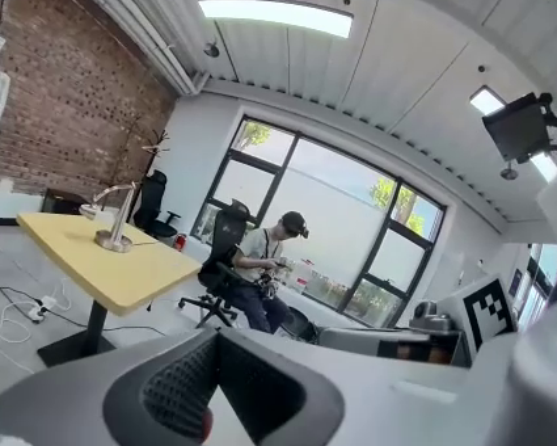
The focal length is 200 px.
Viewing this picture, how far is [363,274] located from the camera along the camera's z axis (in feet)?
9.67

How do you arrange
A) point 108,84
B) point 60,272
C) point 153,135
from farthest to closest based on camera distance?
point 153,135, point 108,84, point 60,272

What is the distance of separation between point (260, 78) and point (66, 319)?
3370 millimetres

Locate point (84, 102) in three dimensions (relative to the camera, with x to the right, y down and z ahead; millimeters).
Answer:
(-1967, -1402, 1271)

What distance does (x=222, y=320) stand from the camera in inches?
67.00

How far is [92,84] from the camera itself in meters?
1.26

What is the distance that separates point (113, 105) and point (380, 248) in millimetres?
4156

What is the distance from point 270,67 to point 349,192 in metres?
2.01

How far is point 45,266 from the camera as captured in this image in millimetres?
830

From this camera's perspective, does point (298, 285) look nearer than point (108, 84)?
No

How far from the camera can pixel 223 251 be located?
1707 mm

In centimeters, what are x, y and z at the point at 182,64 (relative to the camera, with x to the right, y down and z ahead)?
(-133.1, -259.9, 243.5)

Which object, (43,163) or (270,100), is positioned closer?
(43,163)

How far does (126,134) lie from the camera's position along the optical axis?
2055mm

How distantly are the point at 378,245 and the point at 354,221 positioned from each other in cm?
51.3

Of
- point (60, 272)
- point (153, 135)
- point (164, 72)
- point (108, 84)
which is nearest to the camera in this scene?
point (60, 272)

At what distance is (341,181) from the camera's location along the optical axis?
3.04m

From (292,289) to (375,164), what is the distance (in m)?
2.21

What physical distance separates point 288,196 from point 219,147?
1280 mm

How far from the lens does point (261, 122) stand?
10.026 ft

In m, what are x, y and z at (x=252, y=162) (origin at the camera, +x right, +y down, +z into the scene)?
(-0.380, -0.961, 3.033)

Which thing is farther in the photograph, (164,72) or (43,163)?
(164,72)

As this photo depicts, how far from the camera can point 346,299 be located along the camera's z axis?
2.92m
